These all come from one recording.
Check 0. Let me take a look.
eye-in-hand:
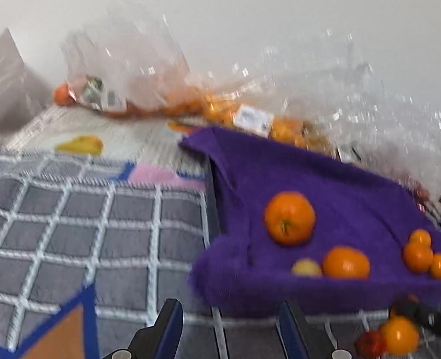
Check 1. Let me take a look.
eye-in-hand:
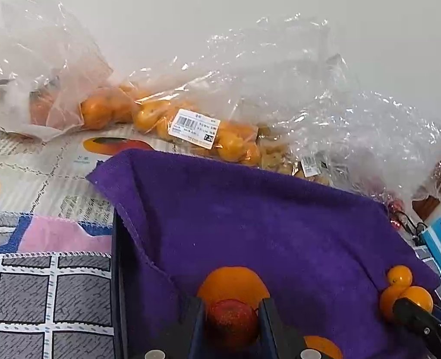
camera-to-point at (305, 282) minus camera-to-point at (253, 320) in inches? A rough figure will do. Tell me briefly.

It's 4 in deeper.

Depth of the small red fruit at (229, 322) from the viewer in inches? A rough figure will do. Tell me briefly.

It's 4 in away.

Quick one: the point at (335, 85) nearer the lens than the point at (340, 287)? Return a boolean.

False

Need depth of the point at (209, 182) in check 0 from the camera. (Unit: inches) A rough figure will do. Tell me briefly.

It's roughly 9 in from the lens.

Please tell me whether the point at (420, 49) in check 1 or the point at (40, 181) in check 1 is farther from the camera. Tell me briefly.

The more distant is the point at (420, 49) in check 1.

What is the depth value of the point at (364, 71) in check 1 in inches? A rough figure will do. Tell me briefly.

Maybe 16 in.

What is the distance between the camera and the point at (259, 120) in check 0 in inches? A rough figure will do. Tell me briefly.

Somewhere near 16 in.

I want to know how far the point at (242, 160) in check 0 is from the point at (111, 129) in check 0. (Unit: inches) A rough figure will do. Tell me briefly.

~7 in

